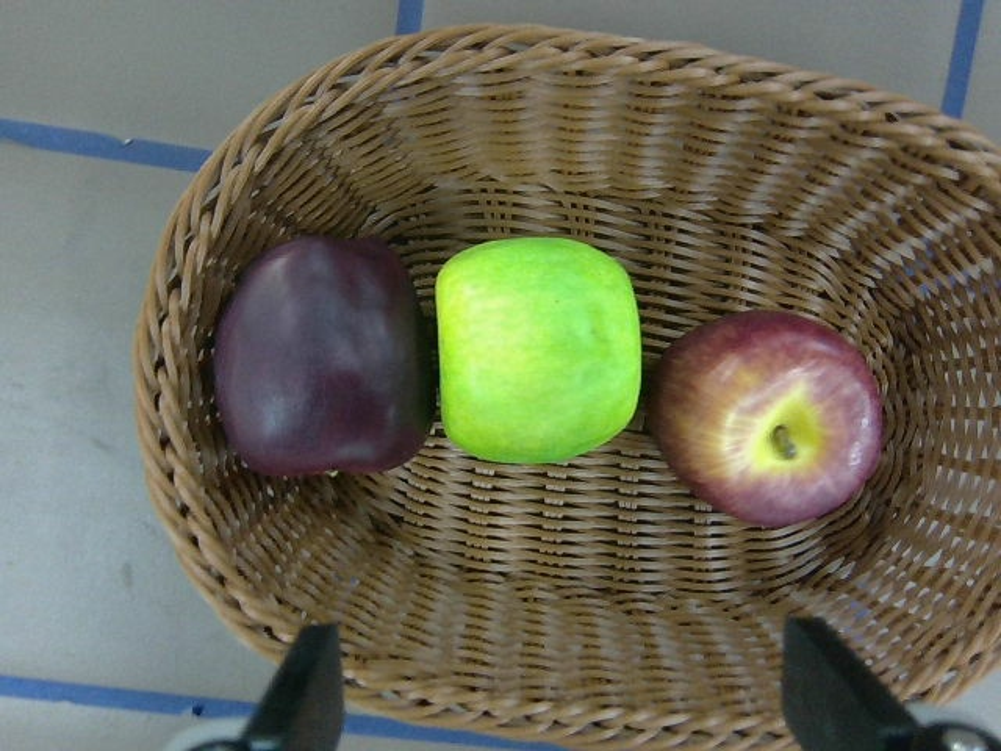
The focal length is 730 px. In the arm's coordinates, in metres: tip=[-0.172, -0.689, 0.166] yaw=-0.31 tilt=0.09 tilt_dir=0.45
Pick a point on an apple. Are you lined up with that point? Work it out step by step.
Apple: pixel (762, 402)
Spot straight below the gripper: (511, 494)
Gap right in the image ≈ 0.079 m
Gap up in the image ≈ 0.042 m
Image right, in the arm's axes = (cos(yaw), sin(yaw)) = (cos(-0.31), sin(-0.31)) = (0.952, -0.305)
Image up, in the arm's axes = (-sin(yaw), cos(yaw)) = (0.305, 0.952)
Move = gap right × image right + gap up × image up = 0.079 × (0.952, -0.305) + 0.042 × (0.305, 0.952) = (0.088, 0.016) m
New position = tip + move = (-0.172, -0.689) + (0.088, 0.016) = (-0.084, -0.673) m
Distance to move = √(0.088² + 0.016²) = 0.089 m
Lined up (within 0.02 m)? 0.089 ≥ 0.02, so no
